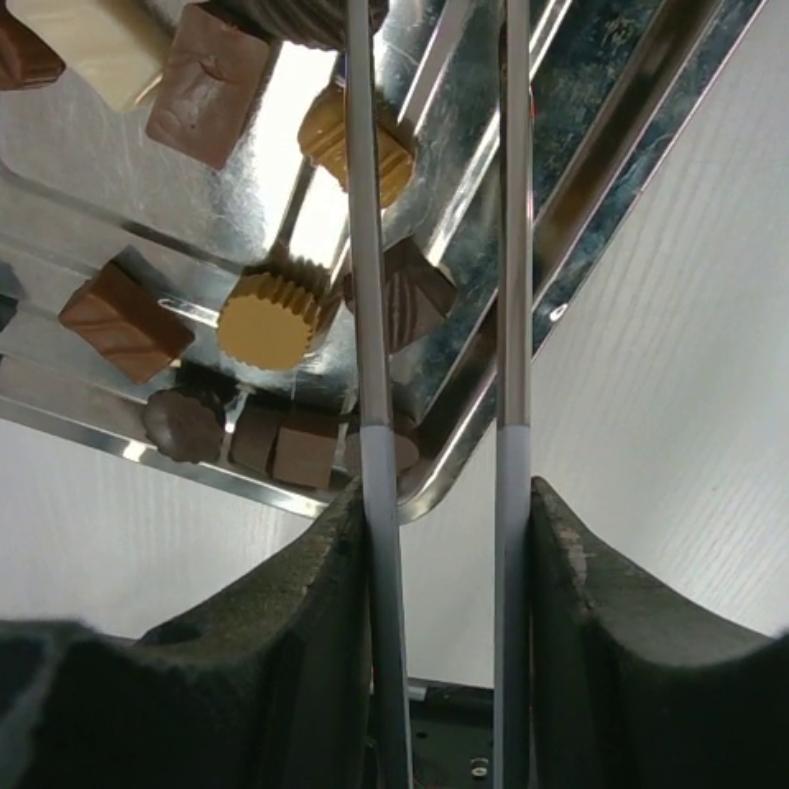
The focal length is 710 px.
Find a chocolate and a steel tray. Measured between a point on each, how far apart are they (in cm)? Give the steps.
Chocolate: pixel (132, 329), depth ~ 21.9 cm
Steel tray: pixel (5, 188), depth ~ 20.9 cm
Gap across the image ~ 5.3 cm
Depth gap = 21.9 - 20.9 = 1.0 cm
Distance = sqrt(gap across the image**2 + depth gap**2) = sqrt(5.3**2 + 1.0**2) = 5.4 cm
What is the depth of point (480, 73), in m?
0.189
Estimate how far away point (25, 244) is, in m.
0.220
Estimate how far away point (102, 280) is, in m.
0.217
